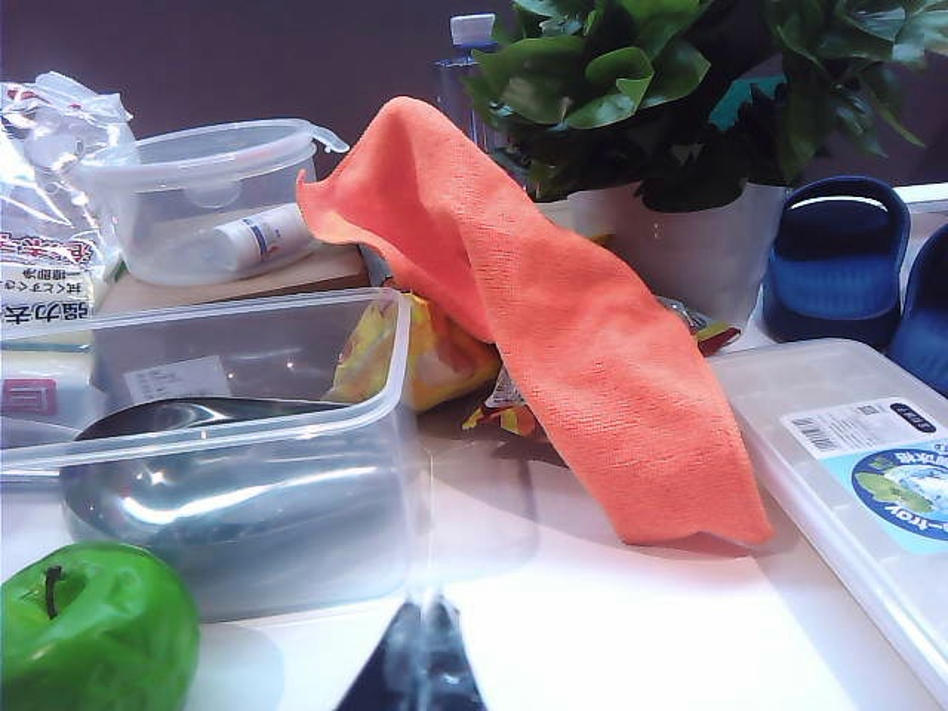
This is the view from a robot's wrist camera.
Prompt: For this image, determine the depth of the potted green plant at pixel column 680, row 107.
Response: Its depth is about 33.5 centimeters.

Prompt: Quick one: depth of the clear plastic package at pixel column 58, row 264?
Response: The camera is 45.8 centimeters from the clear plastic package at pixel column 58, row 264.

